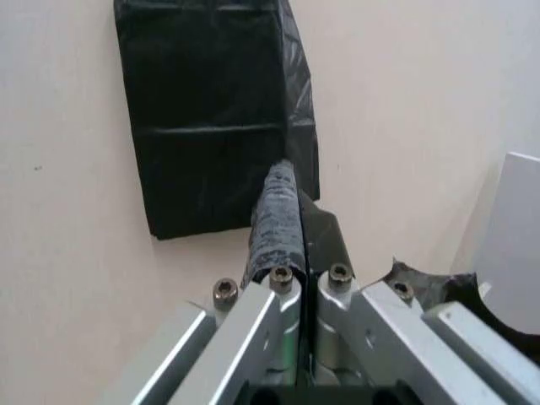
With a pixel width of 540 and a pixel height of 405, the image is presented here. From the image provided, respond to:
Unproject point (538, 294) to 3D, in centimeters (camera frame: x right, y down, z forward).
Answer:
(74.9, 18.6, 74.9)

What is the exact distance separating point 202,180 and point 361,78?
1.130 feet

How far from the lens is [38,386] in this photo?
0.417 metres

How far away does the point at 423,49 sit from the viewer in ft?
1.884

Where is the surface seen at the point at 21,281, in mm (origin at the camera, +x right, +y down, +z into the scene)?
(-335, 79, 370)

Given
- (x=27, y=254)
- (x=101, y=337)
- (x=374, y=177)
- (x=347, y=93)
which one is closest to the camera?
(x=27, y=254)

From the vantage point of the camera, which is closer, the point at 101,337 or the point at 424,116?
the point at 101,337

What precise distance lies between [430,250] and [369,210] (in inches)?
11.73

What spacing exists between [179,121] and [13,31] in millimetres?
186

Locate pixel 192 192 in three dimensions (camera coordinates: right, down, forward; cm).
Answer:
(-10.7, -1.2, 39.2)

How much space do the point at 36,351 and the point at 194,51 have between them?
40.1cm

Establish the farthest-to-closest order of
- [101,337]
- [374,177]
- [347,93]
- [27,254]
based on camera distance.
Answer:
[374,177] → [347,93] → [101,337] → [27,254]

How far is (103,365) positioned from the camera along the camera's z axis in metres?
0.453

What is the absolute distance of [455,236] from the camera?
32.51 inches

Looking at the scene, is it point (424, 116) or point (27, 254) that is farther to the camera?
point (424, 116)

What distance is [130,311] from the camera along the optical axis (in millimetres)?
449

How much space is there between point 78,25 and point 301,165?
1.083 feet

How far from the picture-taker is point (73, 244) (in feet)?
1.267

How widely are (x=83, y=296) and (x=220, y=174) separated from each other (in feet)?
0.828

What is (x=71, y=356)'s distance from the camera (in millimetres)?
426

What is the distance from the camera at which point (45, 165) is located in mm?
348

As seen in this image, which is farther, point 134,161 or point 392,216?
point 392,216

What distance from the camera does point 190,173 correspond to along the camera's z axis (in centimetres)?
38.5
